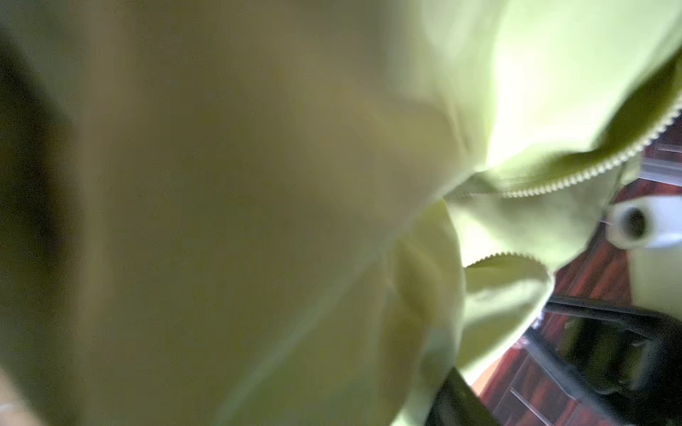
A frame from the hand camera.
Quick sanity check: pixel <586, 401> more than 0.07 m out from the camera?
yes
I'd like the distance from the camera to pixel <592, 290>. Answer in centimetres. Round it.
55
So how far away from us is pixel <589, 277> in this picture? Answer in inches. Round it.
22
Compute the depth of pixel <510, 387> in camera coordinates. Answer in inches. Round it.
24
